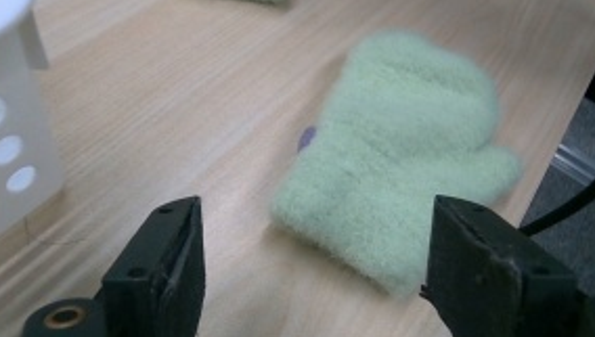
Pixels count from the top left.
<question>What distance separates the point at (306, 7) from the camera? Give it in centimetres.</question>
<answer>23.7 cm.</answer>
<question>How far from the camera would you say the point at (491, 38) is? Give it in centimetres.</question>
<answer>25.6 cm.</answer>
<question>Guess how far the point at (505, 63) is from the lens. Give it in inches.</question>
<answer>9.7 in.</answer>
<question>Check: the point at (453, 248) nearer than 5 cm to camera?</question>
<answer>Nope.</answer>
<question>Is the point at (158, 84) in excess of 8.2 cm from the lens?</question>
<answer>Yep.</answer>
